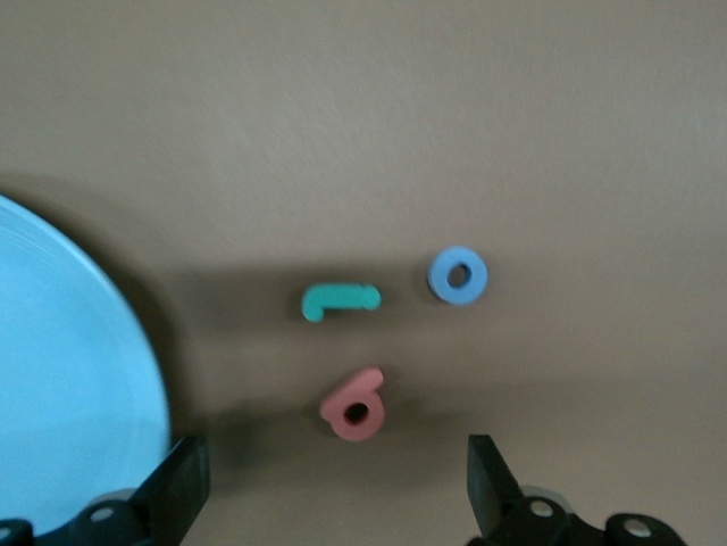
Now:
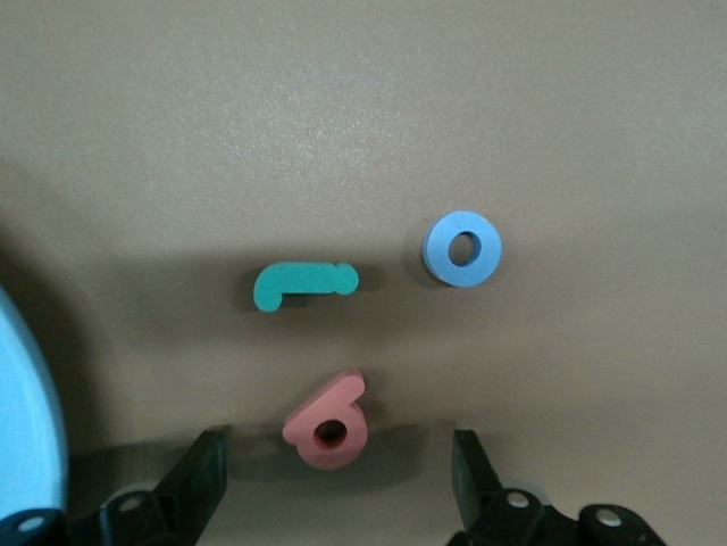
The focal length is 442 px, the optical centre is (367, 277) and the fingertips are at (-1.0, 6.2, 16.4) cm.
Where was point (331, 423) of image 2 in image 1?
[357, 406]
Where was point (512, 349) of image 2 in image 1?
[496, 352]
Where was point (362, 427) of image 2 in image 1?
[381, 409]
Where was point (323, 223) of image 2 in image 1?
[352, 250]
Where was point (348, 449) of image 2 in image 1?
[369, 425]
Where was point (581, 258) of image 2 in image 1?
[548, 283]
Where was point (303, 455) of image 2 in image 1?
[335, 429]
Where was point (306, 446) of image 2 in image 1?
[337, 422]
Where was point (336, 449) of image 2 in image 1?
[360, 425]
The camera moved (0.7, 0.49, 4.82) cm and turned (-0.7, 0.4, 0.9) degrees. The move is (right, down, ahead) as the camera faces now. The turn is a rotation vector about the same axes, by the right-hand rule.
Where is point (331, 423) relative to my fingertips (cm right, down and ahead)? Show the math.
Match in image 1: (357, 406)
Lens distortion: small
Without the rotation = (357, 406) rotated by (0.7, -0.4, -0.9) degrees = (356, 400)
Shift in x = 356 - 331 = 25 px
Pixels from centre = 356 - 367 = -11 px
Depth = (focal length * move right - pixels from centre * move ahead) / shift = (442 * 0.7 - (-11) * 4.82) / 25 = (309.4 - (-53.02)) / 25 = 362.42 / 25 = 14.5 cm
Right of the camera = (x - centre x) * depth / focal length = (331 - 367) * 14.5 / 442 = -1.2 cm
Down from the camera = (y - centre y) * depth / focal length = (423 - 277) * 14.5 / 442 = 4.8 cm
From the fingertips = (right, down, depth) - fingertips = (-1.2, 4.8, 14.5) - (-1.0, 6.2, 16.4) = (-0.2, -1.4, -1.9) cm
Between the fingers? maybe
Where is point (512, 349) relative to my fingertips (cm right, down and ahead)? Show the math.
Match in image 1: (496, 352)
Lens distortion: small
Without the rotation = (496, 352) rotated by (0.7, -0.4, -0.9) degrees = (494, 344)
Shift in x = 494 - 512 = -18 px
Pixels from centre = 494 - 367 = 127 px
Depth = (focal length * move right - pixels from centre * move ahead) / shift = (442 * 0.7 - 127 * 4.82) / (-18) = (309.4 - 612.14) / (-18) = -302.74 / (-18) = 16.8 cm
Right of the camera = (x - centre x) * depth / focal length = (512 - 367) * 16.8 / 442 = 5.5 cm
Down from the camera = (y - centre y) * depth / focal length = (349 - 277) * 16.8 / 442 = 2.7 cm
From the fingertips = (right, down, depth) - fingertips = (5.5, 2.7, 16.8) - (-1.0, 6.2, 16.4) = (6.5, -3.5, 0.4) cm
Between the fingers? no
